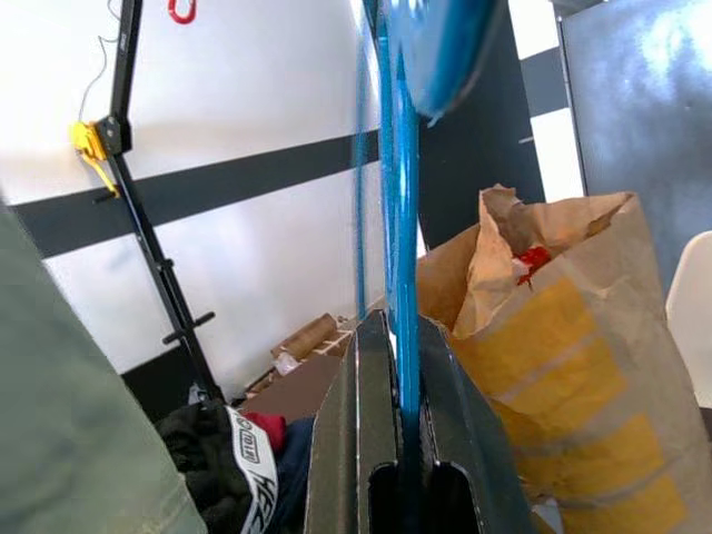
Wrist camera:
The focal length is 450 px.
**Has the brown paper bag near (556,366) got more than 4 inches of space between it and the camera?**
Yes.

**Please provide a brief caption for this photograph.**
Cluttered room seen past a gripper

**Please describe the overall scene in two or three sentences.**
The photograph shows a cluttered indoor space viewed at a tilt, with a dark gripper and glossy blue strands in the centre foreground. A large brown paper item with yellow markings stands on the right, while dark fabric with a white lettered band lies at the lower left. Behind them are a white wall with a dark stripe and a black pole with a yellow clamp attached.

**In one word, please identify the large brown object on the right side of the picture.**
Bag

